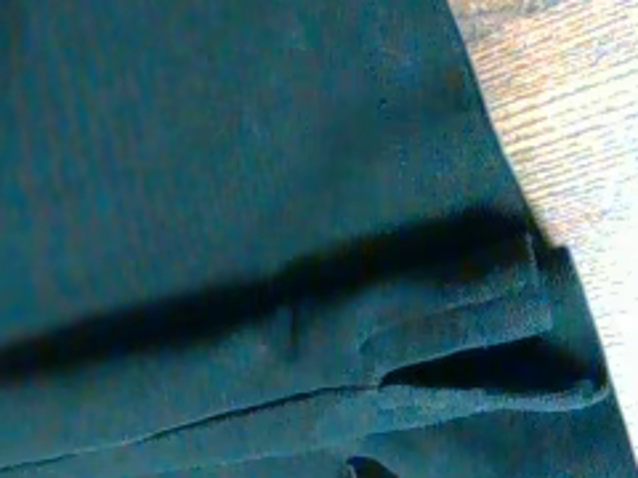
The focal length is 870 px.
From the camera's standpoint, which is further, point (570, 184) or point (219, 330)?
point (219, 330)

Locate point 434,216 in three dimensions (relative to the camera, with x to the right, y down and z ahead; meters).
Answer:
(0.027, -0.006, 0.228)

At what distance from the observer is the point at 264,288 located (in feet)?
0.792

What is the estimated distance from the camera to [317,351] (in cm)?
23.9

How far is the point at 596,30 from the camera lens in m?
0.208

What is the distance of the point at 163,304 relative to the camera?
24.9 cm

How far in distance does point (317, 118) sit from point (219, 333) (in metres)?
0.068

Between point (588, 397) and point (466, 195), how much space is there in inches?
2.23

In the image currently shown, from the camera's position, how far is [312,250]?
235mm

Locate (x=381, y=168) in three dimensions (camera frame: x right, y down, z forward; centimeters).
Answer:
(1.4, -1.8, 22.6)

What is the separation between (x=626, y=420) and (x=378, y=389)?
59mm

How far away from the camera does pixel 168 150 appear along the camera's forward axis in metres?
0.233

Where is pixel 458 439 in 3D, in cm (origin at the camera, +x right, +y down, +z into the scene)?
(3.5, 5.3, 24.7)

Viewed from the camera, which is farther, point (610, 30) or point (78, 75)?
point (78, 75)

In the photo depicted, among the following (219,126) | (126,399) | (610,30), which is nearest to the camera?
(610,30)

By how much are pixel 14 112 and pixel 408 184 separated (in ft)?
0.364

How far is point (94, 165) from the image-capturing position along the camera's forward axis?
238 millimetres

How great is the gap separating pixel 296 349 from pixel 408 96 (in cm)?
7.3

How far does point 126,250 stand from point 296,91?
68mm

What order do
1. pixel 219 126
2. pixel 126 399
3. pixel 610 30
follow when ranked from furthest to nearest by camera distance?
1. pixel 126 399
2. pixel 219 126
3. pixel 610 30

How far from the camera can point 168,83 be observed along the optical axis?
22.7cm

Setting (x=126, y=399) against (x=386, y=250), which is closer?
(x=386, y=250)

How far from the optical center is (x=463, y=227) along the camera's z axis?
0.227 meters
